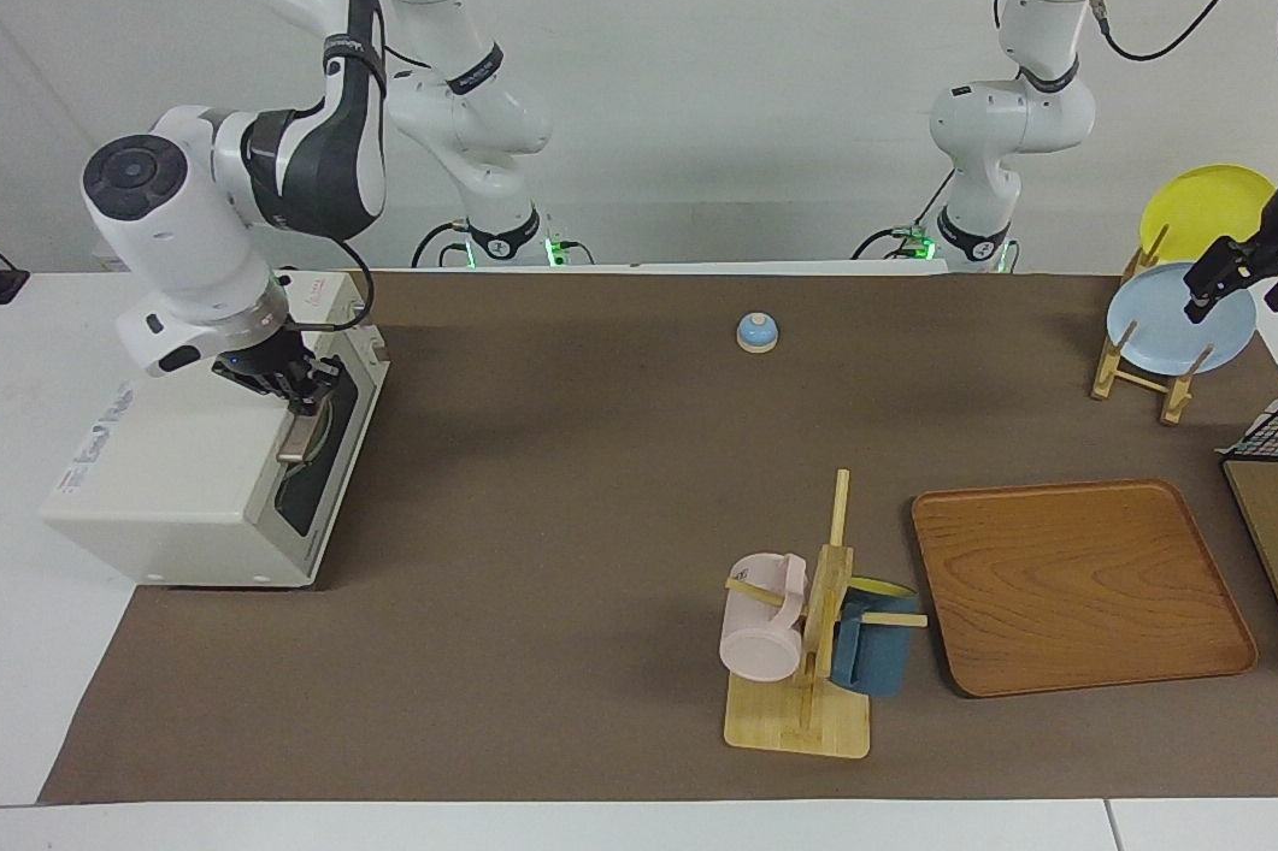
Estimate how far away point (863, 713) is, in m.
0.830
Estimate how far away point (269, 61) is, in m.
1.543
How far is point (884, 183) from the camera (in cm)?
186.1
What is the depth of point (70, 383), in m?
1.083
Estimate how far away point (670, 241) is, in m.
1.979
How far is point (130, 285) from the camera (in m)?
1.201
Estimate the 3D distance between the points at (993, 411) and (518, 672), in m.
0.732
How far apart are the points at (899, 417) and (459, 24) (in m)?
0.802
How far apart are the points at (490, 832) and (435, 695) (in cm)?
16.3
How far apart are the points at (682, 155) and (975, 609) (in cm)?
129.0
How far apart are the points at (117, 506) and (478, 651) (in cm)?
39.1
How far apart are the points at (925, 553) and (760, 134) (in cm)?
117.2
